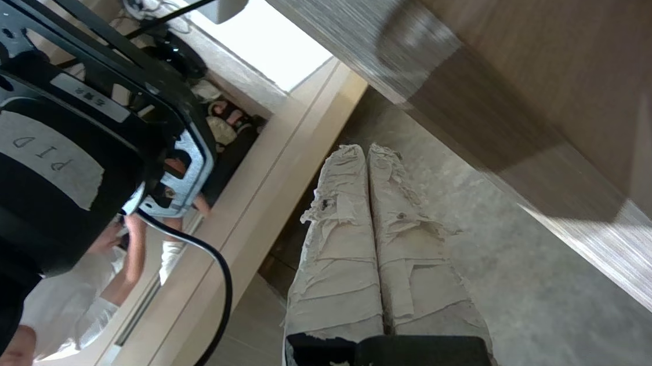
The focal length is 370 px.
Prompt: Checking: how far is the spot at column 159, row 85 from my camera right now? [millimeters] Use a full sentence.
Response: In camera coordinates, the spot at column 159, row 85 has a depth of 209 millimetres.

Prompt: Which is nearer to the camera, would you say: the spot at column 145, row 148 or the spot at column 70, row 226? Use a full sentence.
Response: In the comparison between the spot at column 145, row 148 and the spot at column 70, row 226, the closer to the camera is the spot at column 70, row 226.

Prompt: Along the viewing direction, how far away is the spot at column 161, row 117? [millimeters] Use a full sentence.
Response: The estimated depth of the spot at column 161, row 117 from the camera is 221 millimetres.

Prompt: What distance separates the spot at column 145, row 148 from the spot at column 70, row 226? [millimeters] Use a full sentence.
Response: Measured in 3D, the distance from the spot at column 145, row 148 to the spot at column 70, row 226 is 59 millimetres.

Prompt: What's the depth to the spot at column 68, row 176? [millimeters] Use a full sentence.
Response: The camera is separated from the spot at column 68, row 176 by 191 millimetres.

